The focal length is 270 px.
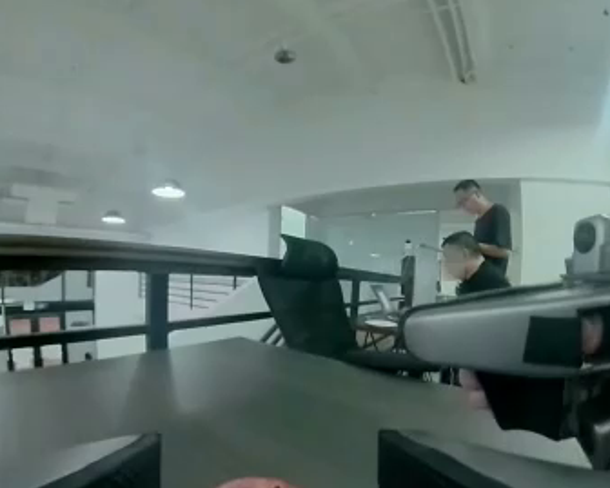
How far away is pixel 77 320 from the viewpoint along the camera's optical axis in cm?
498.5

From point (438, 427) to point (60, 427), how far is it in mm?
513

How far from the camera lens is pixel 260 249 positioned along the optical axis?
4570mm

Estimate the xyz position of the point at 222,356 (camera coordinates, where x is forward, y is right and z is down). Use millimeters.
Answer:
(593, -196, 265)

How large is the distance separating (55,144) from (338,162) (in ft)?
15.045

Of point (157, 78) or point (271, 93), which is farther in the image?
point (271, 93)

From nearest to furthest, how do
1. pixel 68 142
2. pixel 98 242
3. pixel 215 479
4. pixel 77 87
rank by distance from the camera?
pixel 215 479 → pixel 98 242 → pixel 77 87 → pixel 68 142

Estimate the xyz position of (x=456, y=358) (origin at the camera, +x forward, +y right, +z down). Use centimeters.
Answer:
(10.3, 6.6, 4.6)

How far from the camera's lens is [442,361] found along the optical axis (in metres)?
0.107

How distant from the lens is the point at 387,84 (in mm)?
3520

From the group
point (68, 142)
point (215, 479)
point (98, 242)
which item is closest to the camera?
point (215, 479)

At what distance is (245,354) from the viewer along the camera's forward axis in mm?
625

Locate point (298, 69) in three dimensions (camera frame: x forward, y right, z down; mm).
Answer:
(3329, -43, -2228)

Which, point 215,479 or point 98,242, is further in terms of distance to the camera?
point 98,242

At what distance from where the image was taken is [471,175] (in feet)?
9.540

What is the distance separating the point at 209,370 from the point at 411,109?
3.762m

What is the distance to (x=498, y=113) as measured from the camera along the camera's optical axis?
279.8 centimetres

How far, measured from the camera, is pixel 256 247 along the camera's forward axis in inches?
181.22

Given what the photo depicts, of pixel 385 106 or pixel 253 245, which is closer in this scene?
pixel 385 106

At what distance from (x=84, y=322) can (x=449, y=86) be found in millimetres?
8125

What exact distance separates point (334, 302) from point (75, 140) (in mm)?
5066

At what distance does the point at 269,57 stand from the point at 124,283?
5820 mm

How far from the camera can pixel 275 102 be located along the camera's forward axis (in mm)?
3974
